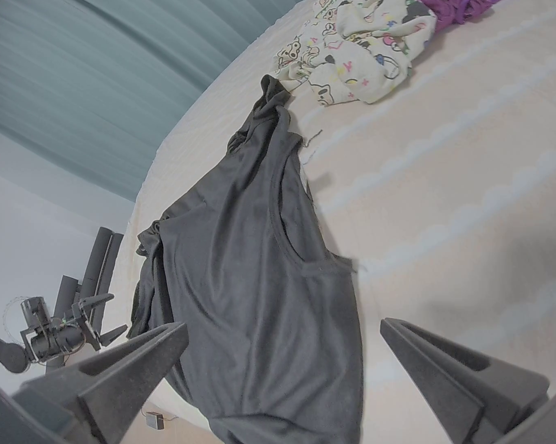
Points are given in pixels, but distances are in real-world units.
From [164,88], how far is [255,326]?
1.794m

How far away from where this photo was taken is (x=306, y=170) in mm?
249

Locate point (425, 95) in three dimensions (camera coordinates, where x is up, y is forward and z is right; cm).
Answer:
(13.2, 17.2, 15.4)

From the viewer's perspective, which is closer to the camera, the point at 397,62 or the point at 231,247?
the point at 397,62

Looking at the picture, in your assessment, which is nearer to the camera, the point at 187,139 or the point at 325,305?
the point at 325,305

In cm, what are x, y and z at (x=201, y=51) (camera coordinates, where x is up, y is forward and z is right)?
(116.6, 114.6, -52.5)

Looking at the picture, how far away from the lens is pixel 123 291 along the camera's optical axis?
62.1 centimetres

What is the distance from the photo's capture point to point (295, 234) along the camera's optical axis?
220mm

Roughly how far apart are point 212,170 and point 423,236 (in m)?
0.399

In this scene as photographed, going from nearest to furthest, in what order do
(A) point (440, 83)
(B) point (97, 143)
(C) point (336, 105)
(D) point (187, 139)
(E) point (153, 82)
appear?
(A) point (440, 83)
(C) point (336, 105)
(D) point (187, 139)
(E) point (153, 82)
(B) point (97, 143)

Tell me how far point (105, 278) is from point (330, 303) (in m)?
2.508

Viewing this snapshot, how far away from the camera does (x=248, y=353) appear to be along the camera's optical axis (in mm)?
194

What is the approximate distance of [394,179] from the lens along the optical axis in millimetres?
172

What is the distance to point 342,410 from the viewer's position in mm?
118

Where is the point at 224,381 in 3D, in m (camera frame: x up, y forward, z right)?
(-0.178, 0.198, -0.059)

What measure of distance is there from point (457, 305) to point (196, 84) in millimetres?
1794

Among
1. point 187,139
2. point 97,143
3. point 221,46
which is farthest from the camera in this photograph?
point 97,143

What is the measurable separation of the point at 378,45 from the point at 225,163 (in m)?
0.319

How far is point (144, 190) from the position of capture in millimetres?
1055

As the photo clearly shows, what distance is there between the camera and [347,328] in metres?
0.144

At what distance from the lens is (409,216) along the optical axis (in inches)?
5.98

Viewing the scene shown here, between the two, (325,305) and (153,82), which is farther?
(153,82)

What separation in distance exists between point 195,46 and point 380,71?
154.0cm
